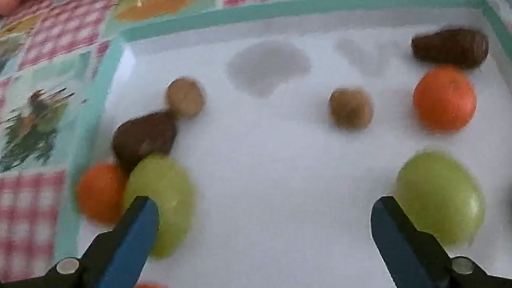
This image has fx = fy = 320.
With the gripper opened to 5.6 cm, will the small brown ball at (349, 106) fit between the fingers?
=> Yes
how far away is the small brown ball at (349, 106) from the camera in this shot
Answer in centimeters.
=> About 17.2 cm
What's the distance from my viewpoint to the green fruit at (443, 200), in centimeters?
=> About 12.3 cm
